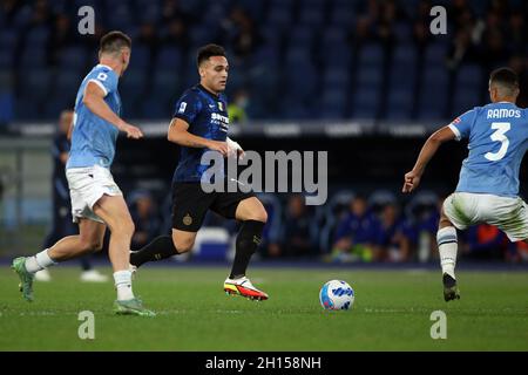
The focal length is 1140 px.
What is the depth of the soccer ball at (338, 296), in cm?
1064.1
